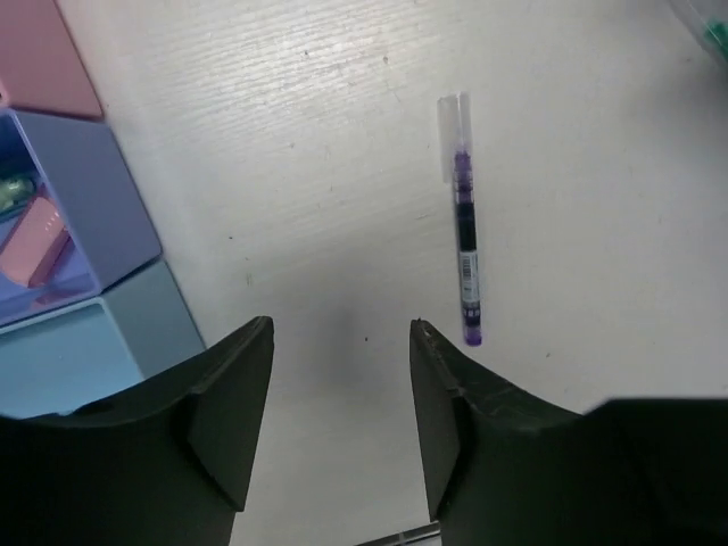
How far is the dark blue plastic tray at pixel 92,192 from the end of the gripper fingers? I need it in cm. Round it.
13 centimeters.
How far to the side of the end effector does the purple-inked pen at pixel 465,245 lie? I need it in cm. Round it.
7 centimeters right.
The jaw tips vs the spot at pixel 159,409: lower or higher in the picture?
Higher.
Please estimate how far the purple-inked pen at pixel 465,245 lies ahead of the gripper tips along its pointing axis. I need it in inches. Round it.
4 inches.
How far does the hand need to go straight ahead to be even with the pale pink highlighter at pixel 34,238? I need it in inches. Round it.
3 inches.
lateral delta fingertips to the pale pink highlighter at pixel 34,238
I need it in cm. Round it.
16 centimeters left.
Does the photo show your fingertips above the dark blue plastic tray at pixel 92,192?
No.
